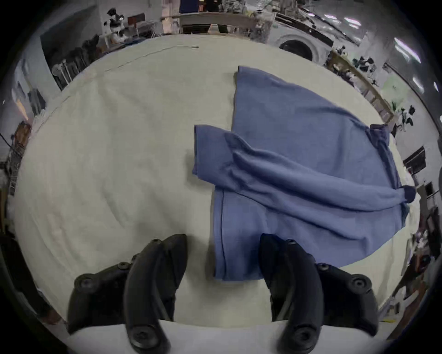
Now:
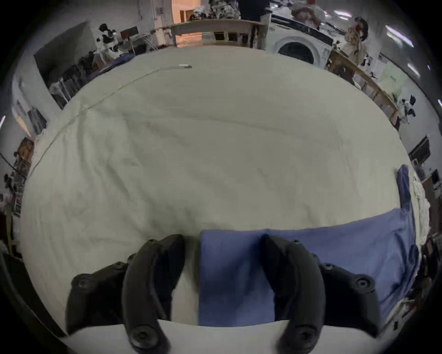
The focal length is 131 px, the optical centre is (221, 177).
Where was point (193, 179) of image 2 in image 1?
[199, 102]
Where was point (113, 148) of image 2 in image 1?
[133, 90]
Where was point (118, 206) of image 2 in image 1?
[134, 120]
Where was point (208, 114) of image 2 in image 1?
[213, 73]
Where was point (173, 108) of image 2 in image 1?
[185, 68]
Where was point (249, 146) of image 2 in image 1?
[242, 90]
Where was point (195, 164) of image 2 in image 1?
[202, 95]
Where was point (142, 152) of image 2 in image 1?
[160, 89]
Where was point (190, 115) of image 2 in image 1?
[199, 72]
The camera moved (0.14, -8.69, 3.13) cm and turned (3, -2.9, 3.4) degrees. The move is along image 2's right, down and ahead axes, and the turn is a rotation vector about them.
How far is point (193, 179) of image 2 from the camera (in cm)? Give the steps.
Same point in image 1: (199, 102)
Lens distortion: too large to triangulate
Depth by eye ~ 12.1 cm
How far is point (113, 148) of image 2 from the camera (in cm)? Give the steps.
Same point in image 1: (133, 90)
Lens distortion: too large to triangulate
Depth by eye ~ 13.3 cm
